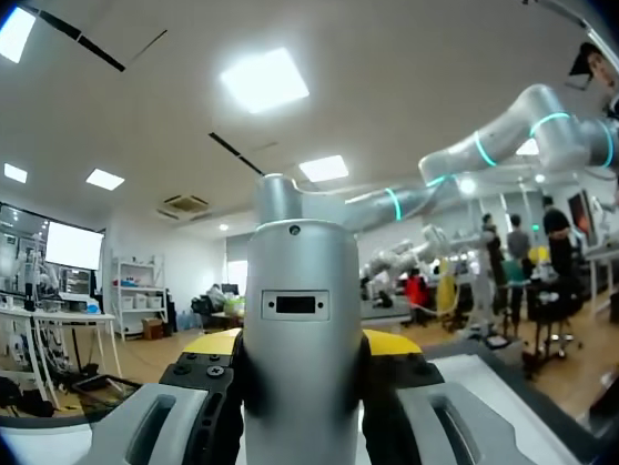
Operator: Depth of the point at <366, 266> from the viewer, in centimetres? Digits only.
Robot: 162.2
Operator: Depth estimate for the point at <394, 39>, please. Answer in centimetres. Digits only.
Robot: 130.4
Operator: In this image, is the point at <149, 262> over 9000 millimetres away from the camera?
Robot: nope
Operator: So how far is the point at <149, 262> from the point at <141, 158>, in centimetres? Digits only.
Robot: 257.1
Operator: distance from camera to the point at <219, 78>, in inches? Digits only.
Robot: 63.1
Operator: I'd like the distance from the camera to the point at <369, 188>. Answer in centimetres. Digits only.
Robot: 404.8
